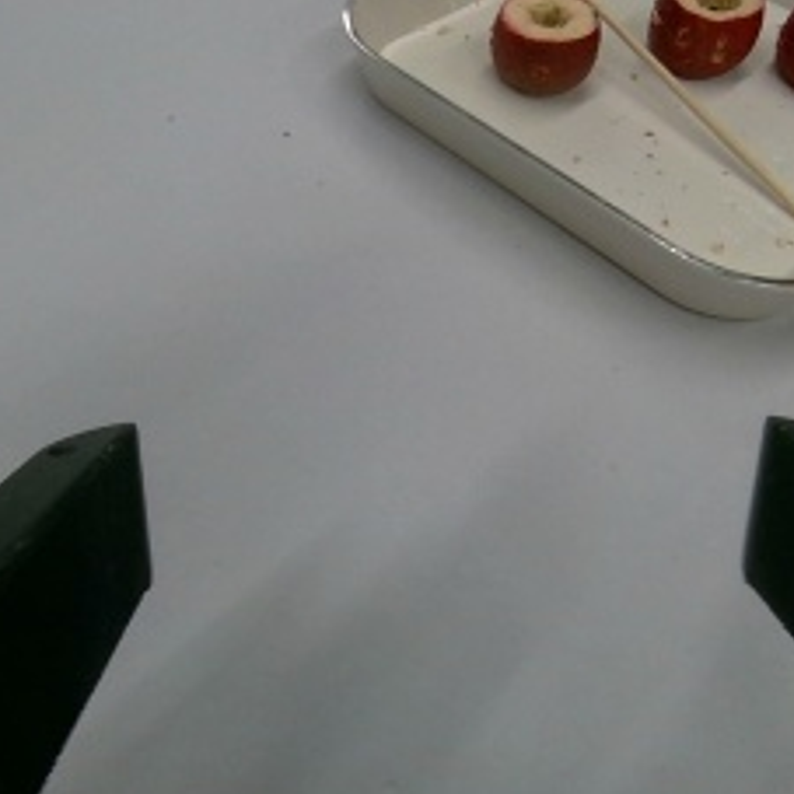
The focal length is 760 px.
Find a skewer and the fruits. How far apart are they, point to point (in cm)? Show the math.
Skewer: at (718, 127), depth ≈ 20.0 cm
Fruits: at (543, 43), depth ≈ 19.5 cm
Gap in the image plane ≈ 5.2 cm
Depth gap = 20.0 - 19.5 = 0.5 cm
Straight-line distance = √(gap in the image plane² + depth gap²) = √(5.2² + 0.5²) = 5.2 cm
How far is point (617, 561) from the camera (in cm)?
13.7
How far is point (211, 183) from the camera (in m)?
0.190
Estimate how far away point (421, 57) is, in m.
0.220
